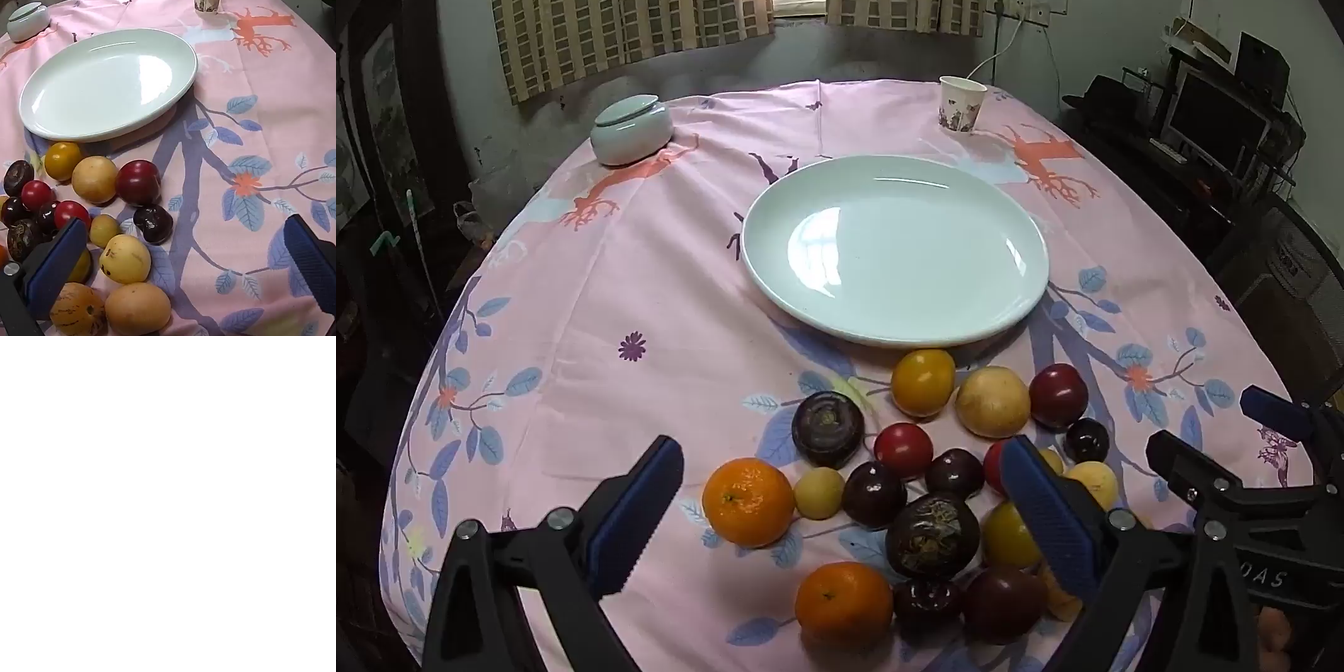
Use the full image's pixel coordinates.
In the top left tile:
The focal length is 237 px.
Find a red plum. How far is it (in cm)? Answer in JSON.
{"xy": [139, 182], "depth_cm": 18.7}
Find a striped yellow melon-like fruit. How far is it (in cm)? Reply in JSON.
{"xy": [77, 310], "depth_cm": 11.2}
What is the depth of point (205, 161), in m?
0.235
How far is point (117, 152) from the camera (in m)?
0.247
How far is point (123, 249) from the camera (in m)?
0.150
